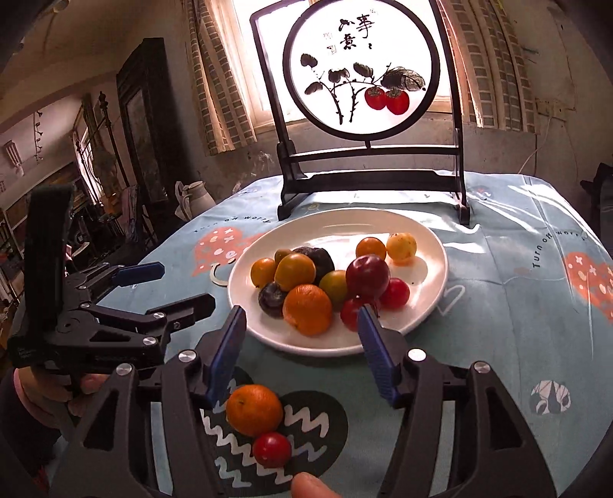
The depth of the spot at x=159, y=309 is 12.4 centimeters.
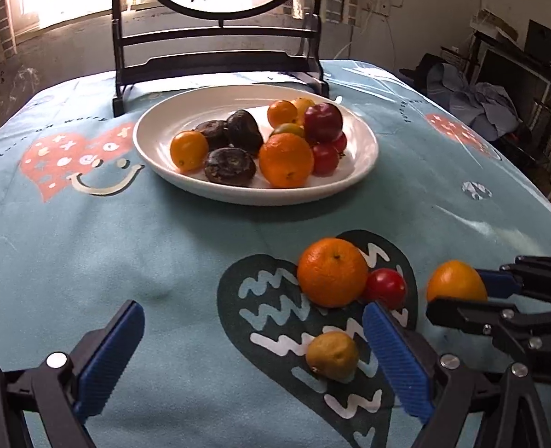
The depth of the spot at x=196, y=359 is 14.0 centimeters.
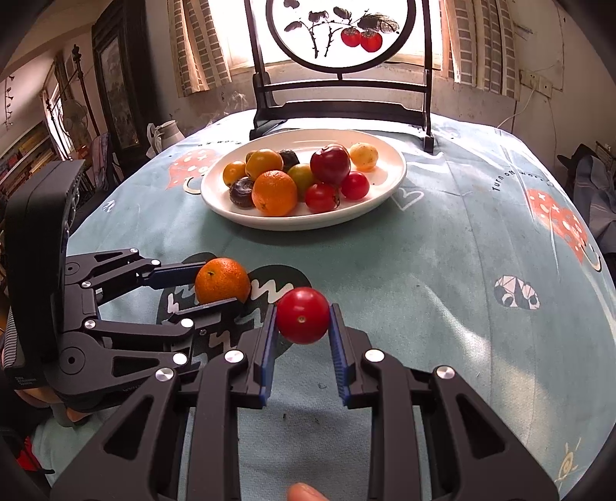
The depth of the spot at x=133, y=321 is 17.6 centimeters.
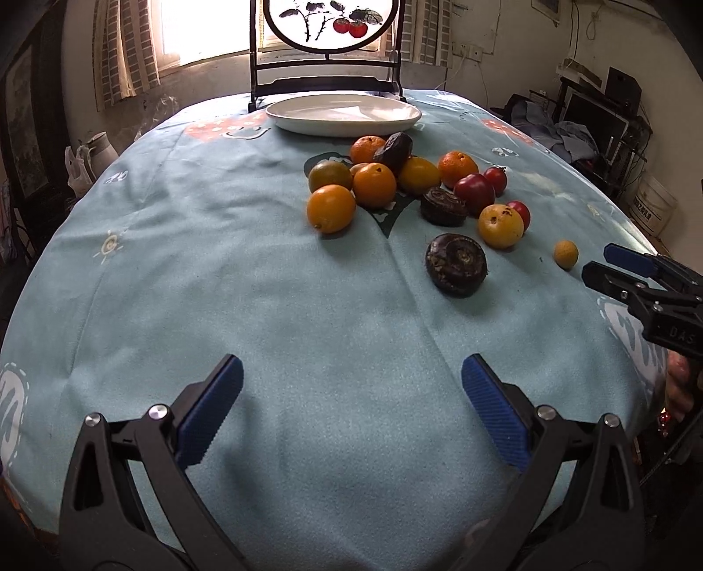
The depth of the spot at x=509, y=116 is 96.0 centimeters.
